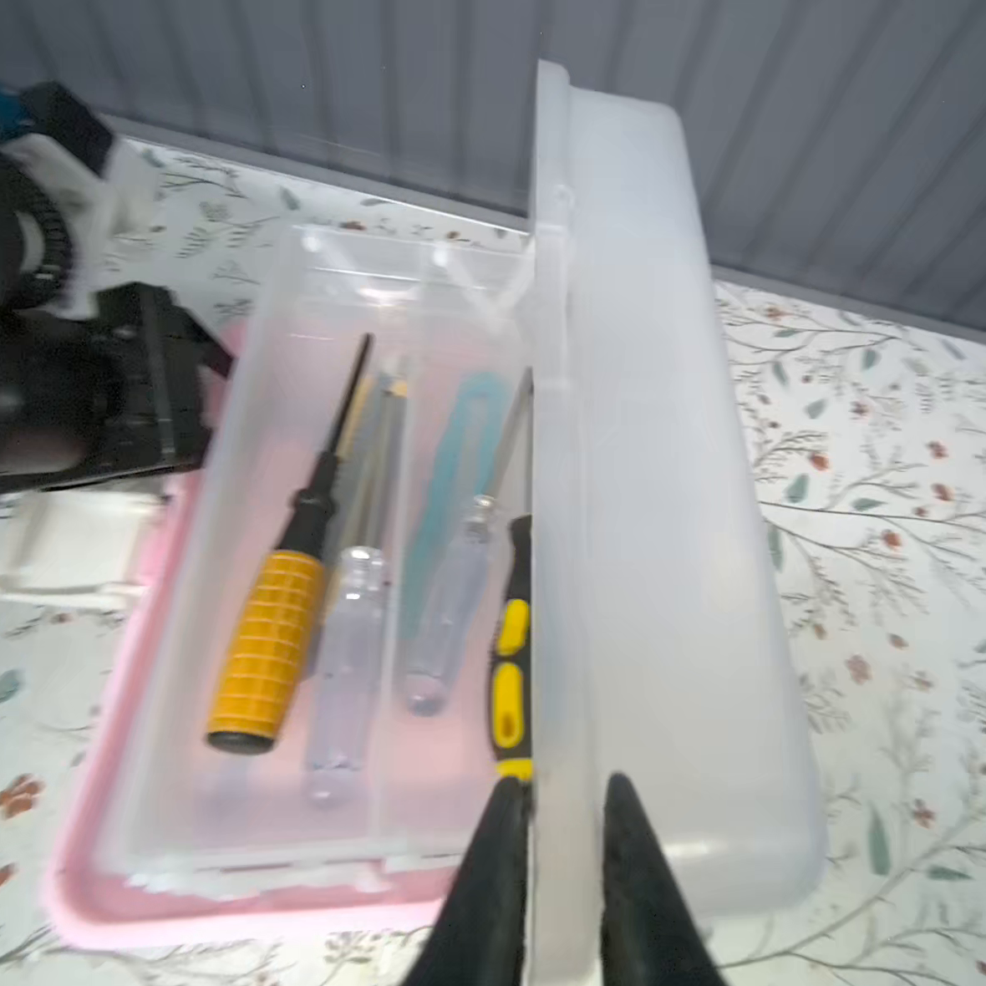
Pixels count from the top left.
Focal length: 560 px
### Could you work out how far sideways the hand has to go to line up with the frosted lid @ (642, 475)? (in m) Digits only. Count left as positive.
-0.021

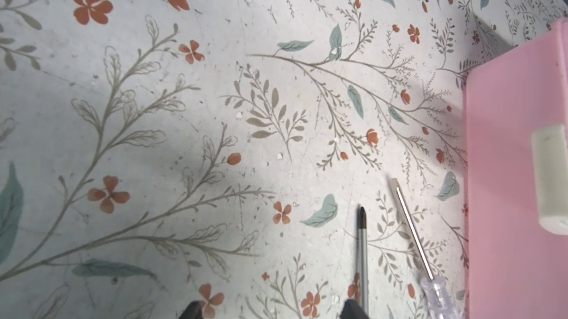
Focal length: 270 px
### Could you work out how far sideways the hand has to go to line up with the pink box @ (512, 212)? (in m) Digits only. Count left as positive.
-0.176

